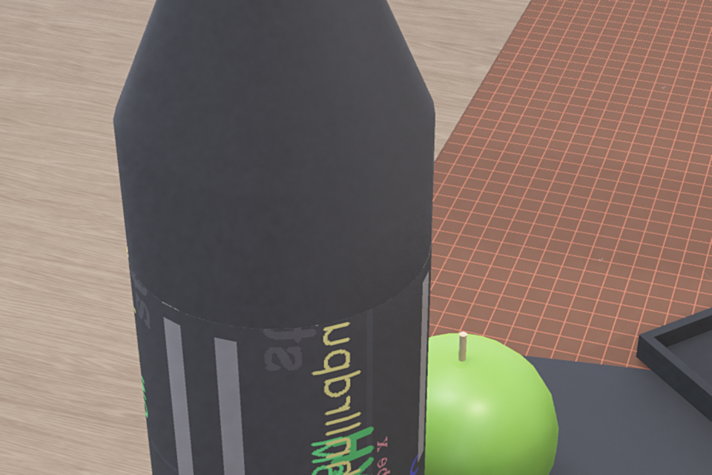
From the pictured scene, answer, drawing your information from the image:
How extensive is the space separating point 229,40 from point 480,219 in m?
0.354

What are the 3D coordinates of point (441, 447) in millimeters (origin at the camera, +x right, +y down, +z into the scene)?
(27, 66, 443)

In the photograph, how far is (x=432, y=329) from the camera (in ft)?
1.885

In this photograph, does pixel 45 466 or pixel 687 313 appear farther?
pixel 45 466

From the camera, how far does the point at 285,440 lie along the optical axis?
343mm

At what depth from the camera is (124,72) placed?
2.332 metres

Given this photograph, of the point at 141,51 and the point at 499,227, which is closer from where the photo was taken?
the point at 141,51

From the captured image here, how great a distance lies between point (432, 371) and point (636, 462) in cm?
9.9

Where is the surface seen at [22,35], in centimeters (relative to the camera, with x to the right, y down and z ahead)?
(-57.5, -34.9, 245.0)

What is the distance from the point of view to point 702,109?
0.728 meters

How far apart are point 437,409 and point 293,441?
0.361 ft

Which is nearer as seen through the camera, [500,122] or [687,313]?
[687,313]

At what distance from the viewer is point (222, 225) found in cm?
31.1

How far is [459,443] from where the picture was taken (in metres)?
0.442

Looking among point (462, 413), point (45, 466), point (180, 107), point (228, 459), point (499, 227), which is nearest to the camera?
point (180, 107)

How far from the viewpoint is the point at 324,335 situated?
0.328 meters

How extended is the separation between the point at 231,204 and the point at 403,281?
51 millimetres

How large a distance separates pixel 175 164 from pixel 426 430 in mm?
168

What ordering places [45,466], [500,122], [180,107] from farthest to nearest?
[45,466] → [500,122] → [180,107]

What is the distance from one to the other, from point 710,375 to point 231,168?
0.295 meters

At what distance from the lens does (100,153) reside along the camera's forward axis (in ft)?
6.931

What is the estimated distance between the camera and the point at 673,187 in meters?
0.665

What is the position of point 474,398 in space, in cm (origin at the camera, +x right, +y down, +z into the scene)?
(3.7, 5.0, 44.6)
